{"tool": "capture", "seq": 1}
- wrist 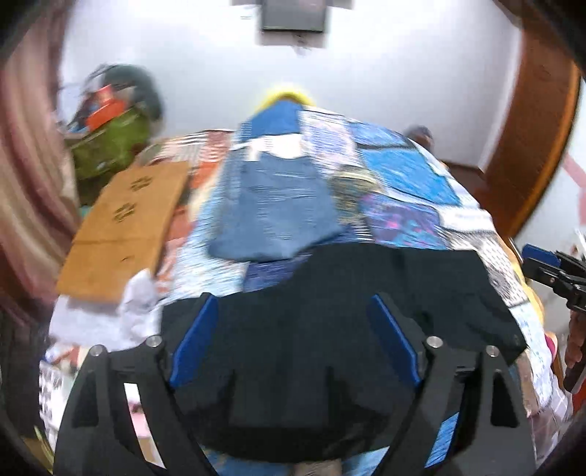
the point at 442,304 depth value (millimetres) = 225
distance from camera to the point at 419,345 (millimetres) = 65
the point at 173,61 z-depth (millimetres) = 962
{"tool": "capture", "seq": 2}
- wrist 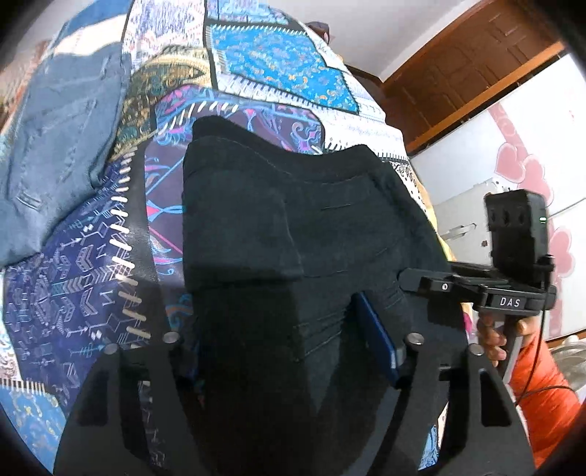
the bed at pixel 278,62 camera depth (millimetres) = 289
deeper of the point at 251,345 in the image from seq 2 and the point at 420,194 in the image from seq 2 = point at 420,194 in the image from seq 2
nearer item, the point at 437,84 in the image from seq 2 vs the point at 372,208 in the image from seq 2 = point at 372,208 in the image from seq 2
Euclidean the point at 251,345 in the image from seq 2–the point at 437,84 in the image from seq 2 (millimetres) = 2251
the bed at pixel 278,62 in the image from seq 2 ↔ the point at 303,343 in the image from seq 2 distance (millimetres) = 387
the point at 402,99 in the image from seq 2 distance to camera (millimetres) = 1691
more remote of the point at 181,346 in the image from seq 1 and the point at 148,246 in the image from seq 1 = point at 148,246 in the image from seq 1
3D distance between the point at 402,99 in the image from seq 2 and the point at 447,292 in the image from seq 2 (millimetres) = 2254
